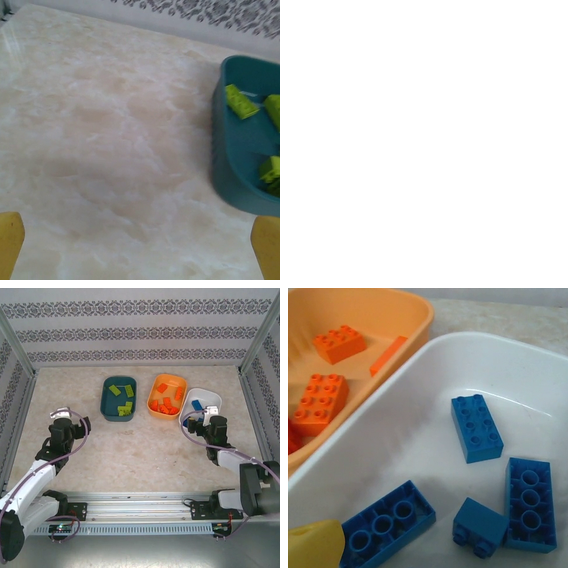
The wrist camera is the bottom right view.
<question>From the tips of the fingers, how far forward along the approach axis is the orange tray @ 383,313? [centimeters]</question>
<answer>25.8 cm</answer>
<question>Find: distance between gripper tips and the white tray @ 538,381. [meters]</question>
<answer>0.181 m</answer>
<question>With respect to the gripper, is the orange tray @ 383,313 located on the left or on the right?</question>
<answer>left</answer>
